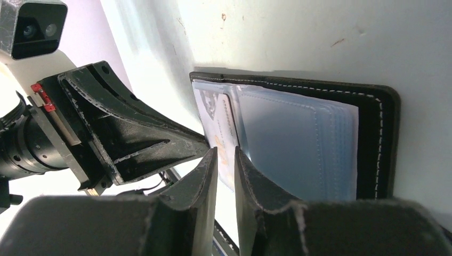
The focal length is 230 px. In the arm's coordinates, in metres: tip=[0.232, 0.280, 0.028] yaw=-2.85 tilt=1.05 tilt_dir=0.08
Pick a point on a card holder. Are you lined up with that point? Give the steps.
Card holder: pixel (376, 98)
Where the gripper would land if it went straight down: (249, 143)
Error right in the picture: about 0.061 m
Error up in the picture: about 0.071 m
Picture right, in the arm's axes = (cos(yaw), sin(yaw)) = (cos(-2.85), sin(-2.85)) = (-0.958, -0.287)
Picture up, in the arm's axes = (-sin(yaw), cos(yaw)) = (0.287, -0.958)
Move = error right * picture right + error up * picture up = 0.061 * (-0.958, -0.287) + 0.071 * (0.287, -0.958) = (-0.038, -0.086) m
New position = tip + move = (0.232, 0.280) + (-0.038, -0.086) = (0.194, 0.194) m
Distance to move = sqrt((-0.038)^2 + (-0.086)^2) = 0.094 m
Lined up (within 0.02 m)? 0.094 >= 0.02, so no
